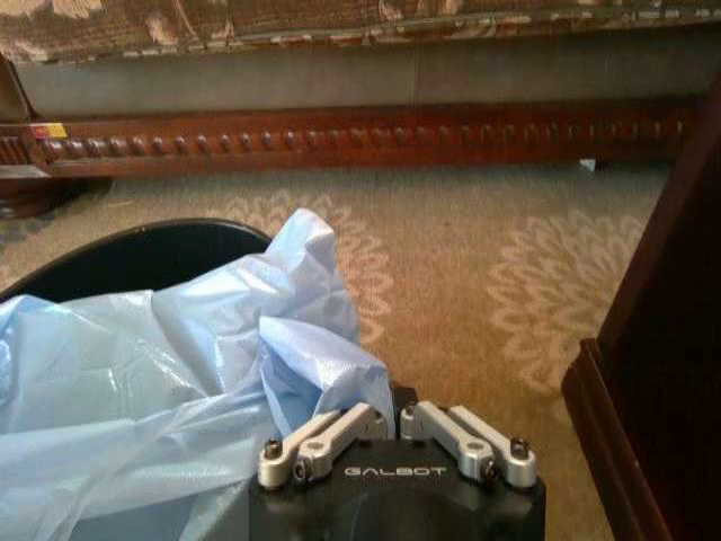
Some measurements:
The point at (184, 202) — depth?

75 centimetres

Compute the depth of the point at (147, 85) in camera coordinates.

61 centimetres

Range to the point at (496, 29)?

50 centimetres

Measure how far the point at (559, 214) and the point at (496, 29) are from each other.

32 centimetres

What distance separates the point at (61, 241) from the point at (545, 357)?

87 centimetres

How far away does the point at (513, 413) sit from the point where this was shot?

46 centimetres

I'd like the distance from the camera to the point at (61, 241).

70 centimetres

